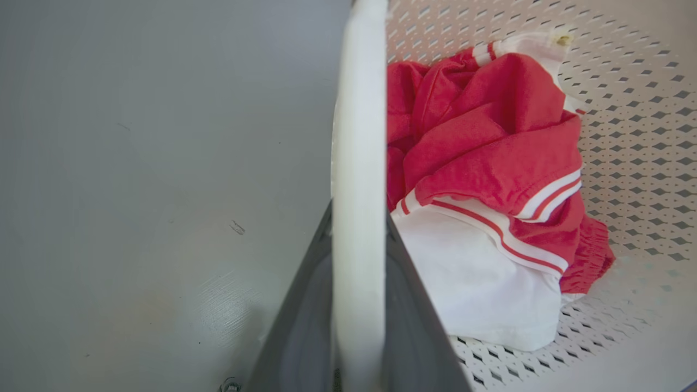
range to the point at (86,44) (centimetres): 28.0
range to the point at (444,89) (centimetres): 18.9
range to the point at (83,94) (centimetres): 28.0
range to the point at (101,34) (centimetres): 28.4
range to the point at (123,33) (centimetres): 29.1
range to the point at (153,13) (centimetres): 30.0
